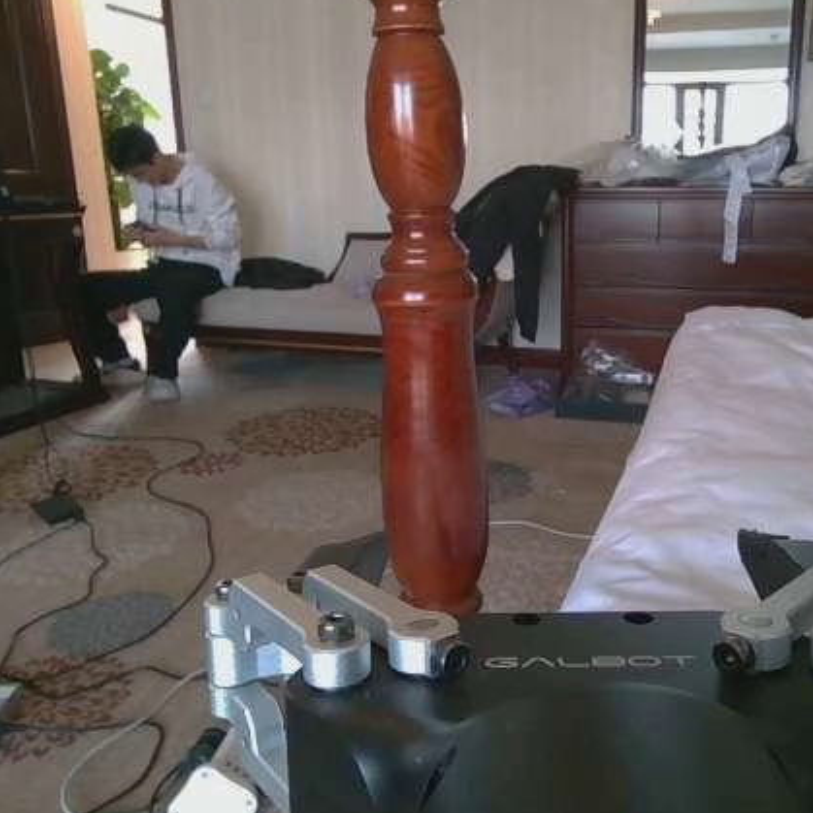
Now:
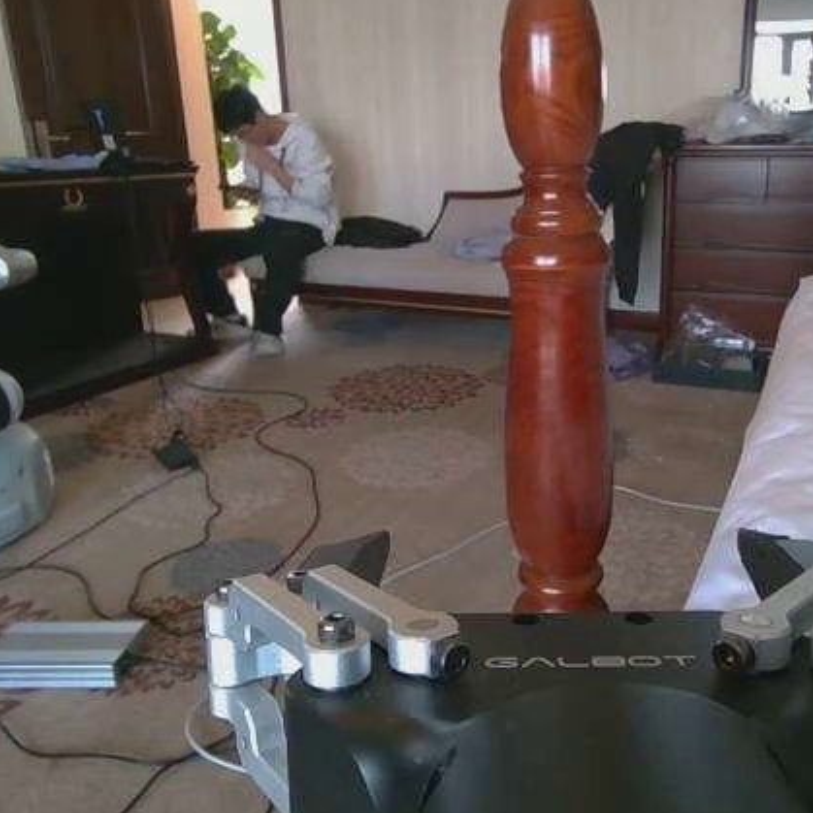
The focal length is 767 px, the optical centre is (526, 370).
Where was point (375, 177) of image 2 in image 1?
[276, 218]
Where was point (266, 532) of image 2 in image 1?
[156, 583]
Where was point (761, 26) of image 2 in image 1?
[651, 76]
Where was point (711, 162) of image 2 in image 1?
[605, 203]
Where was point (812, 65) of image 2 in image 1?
[701, 113]
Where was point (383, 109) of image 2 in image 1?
[282, 150]
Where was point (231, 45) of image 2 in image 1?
[124, 83]
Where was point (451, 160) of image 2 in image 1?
[353, 202]
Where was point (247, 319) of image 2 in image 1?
[140, 363]
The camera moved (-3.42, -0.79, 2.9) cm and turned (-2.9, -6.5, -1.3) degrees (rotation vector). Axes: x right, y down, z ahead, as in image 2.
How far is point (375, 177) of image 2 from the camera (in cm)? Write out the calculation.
Match in image 1: (276, 218)
Lens distortion: small
Corrected for the turn = (276, 218) rotated by (2.9, 6.5, 1.3) degrees = (371, 178)
Disparity in x = 371 - 375 = -4 px, too small to triangulate
Estimated depth ≈ 407.4 cm
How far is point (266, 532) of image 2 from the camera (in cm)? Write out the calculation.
Match in image 1: (156, 583)
Lens distortion: small
Corrected for the turn = (156, 583) rotated by (2.9, 6.5, 1.3) degrees = (258, 526)
Disparity in x = 258 - 266 = -8 px, too small to triangulate
Estimated depth ≈ 186.0 cm
